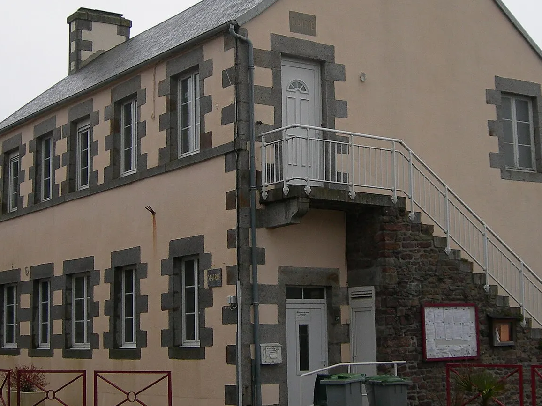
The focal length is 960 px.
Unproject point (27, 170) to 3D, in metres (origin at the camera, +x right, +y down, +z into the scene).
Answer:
(-5.76, -0.77, 22.63)

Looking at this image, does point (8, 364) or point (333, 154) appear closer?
point (333, 154)

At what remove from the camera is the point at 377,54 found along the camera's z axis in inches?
665

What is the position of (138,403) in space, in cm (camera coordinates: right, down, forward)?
(-236, 356, 1713)

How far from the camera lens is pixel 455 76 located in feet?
59.2

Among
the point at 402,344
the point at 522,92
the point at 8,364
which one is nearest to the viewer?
the point at 402,344

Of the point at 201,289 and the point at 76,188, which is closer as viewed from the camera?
the point at 201,289

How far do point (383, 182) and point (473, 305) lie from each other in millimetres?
2481

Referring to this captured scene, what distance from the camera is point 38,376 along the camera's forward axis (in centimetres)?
1823

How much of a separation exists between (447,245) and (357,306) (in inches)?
70.2

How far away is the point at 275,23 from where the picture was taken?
15583 mm

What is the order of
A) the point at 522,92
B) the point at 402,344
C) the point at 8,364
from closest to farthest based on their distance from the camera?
1. the point at 402,344
2. the point at 522,92
3. the point at 8,364

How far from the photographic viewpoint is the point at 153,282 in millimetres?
17064

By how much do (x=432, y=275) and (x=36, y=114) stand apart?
10.6 metres

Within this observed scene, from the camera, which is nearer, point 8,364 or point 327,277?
point 327,277

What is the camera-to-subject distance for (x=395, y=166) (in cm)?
1525

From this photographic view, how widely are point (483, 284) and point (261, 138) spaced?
14.8ft

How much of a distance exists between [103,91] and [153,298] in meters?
4.69

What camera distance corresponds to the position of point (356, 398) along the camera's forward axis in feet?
41.6

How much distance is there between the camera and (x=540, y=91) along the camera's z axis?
19432mm

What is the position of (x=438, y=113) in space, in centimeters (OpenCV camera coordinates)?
(310, -165, 1758)

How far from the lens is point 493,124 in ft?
60.5

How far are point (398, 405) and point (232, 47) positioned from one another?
241 inches
